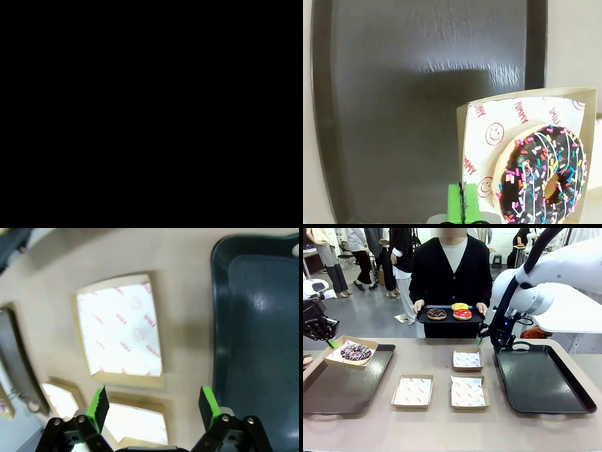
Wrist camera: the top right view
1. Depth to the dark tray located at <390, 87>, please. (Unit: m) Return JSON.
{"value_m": 0.303}
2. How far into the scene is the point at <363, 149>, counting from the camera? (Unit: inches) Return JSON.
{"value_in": 12.3}
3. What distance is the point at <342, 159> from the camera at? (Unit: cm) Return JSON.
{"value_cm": 31.1}
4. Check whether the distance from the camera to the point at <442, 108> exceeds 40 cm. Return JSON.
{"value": false}
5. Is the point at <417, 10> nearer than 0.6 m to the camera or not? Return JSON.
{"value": true}
